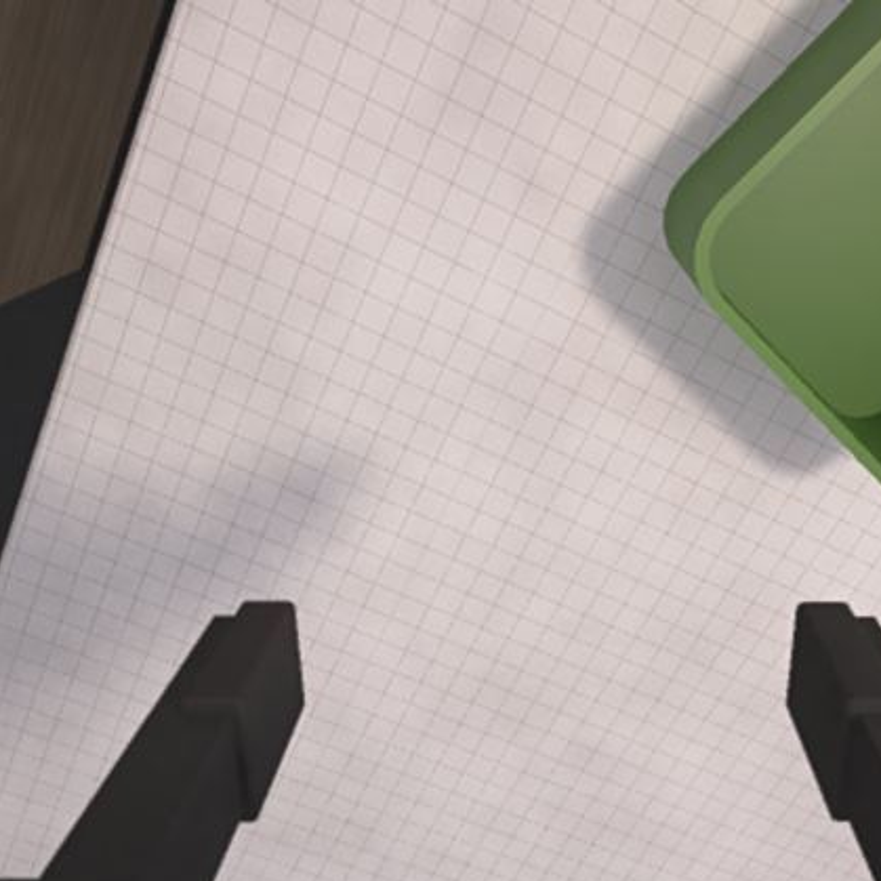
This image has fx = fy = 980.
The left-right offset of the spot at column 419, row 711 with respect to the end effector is 4.9 cm to the left.
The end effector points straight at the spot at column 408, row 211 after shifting 4.1 cm to the left and 3.9 cm up.
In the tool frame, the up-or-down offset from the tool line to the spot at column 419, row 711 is 14.2 cm down.
